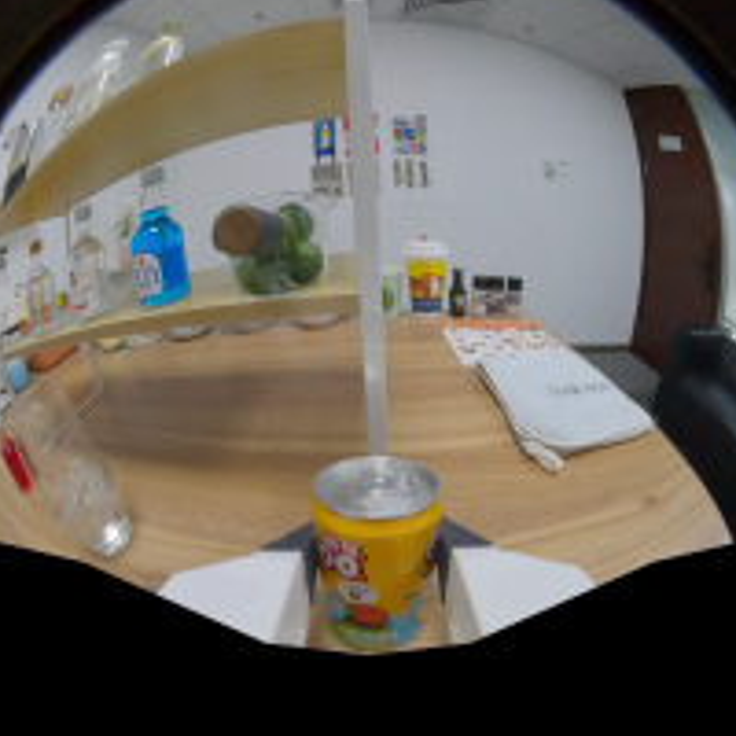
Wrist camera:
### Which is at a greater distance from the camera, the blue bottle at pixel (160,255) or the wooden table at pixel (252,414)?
the wooden table

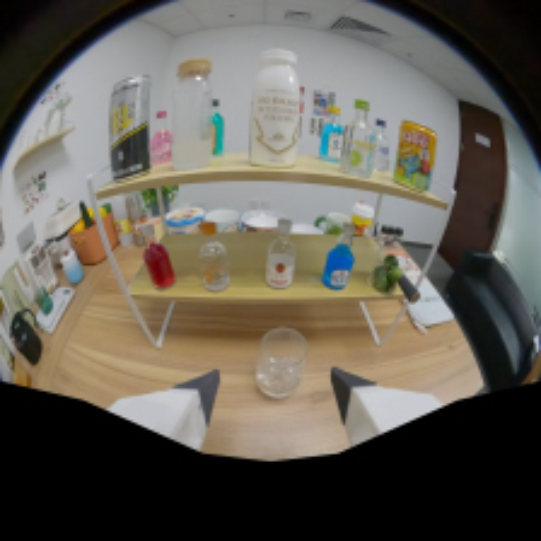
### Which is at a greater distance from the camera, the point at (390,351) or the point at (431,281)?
the point at (431,281)

